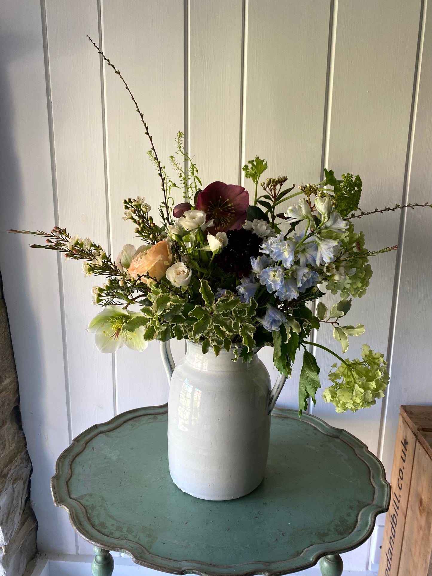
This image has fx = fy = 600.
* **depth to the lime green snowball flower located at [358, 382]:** 29 inches
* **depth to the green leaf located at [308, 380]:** 29 inches
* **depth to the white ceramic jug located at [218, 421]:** 30 inches
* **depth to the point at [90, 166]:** 39 inches
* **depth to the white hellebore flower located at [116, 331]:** 30 inches
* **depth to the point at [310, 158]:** 38 inches
